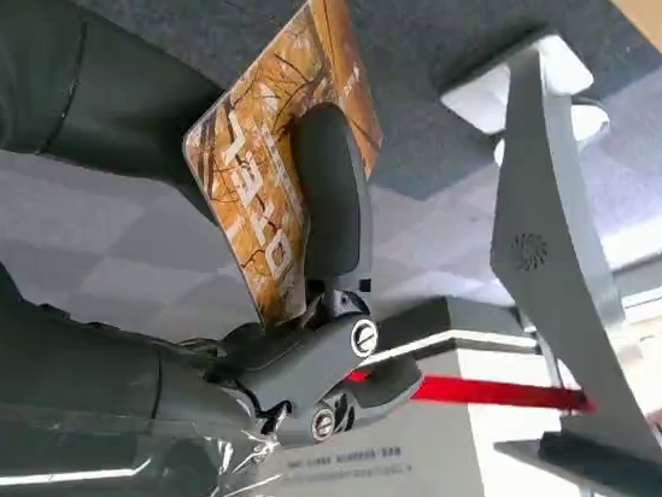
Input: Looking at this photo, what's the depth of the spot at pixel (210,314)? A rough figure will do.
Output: approx. 3.1m
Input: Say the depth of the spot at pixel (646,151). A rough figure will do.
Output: approx. 1.9m
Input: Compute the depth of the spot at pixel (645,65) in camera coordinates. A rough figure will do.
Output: approx. 1.5m
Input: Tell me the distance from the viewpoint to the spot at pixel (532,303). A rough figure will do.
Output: approx. 1.2m
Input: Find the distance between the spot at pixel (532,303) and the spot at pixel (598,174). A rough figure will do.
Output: approx. 1.1m
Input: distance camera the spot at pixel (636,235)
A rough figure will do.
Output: approx. 2.7m
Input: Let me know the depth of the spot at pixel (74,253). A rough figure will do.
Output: approx. 2.1m
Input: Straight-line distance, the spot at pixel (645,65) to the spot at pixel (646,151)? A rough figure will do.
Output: approx. 0.6m
